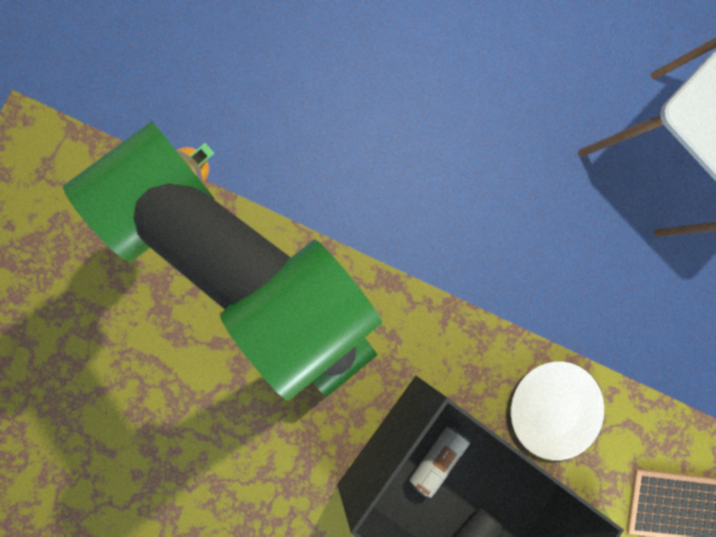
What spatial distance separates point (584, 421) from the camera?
119.8 cm

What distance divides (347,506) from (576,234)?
1.317m

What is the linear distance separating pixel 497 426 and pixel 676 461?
40.0 cm

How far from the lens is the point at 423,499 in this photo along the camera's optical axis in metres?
1.157

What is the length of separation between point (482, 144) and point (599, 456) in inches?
42.02

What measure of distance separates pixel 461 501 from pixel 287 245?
611 mm

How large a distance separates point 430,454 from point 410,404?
12.7cm

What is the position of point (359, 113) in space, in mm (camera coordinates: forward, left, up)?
(1869, -4, 493)

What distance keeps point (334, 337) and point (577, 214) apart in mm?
1644

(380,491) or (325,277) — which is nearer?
(325,277)

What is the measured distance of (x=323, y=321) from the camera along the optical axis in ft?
1.679

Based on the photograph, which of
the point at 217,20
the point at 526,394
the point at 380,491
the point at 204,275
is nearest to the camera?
the point at 204,275

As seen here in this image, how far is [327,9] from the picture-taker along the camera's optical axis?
1861mm

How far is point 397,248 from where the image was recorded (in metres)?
1.879

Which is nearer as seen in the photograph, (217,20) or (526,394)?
(526,394)

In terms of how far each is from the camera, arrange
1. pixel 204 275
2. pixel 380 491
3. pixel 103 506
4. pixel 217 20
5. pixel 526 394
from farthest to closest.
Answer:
pixel 217 20, pixel 526 394, pixel 103 506, pixel 380 491, pixel 204 275

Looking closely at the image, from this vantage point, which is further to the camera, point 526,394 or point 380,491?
point 526,394

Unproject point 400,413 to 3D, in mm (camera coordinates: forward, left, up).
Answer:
(1087, -79, -269)

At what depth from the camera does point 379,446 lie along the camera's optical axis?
3.519 feet

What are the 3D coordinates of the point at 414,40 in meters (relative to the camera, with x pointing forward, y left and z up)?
(1.897, -0.183, 0.734)

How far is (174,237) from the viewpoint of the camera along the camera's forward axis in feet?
1.867

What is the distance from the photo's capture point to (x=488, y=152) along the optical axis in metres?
1.924

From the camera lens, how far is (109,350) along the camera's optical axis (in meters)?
1.086
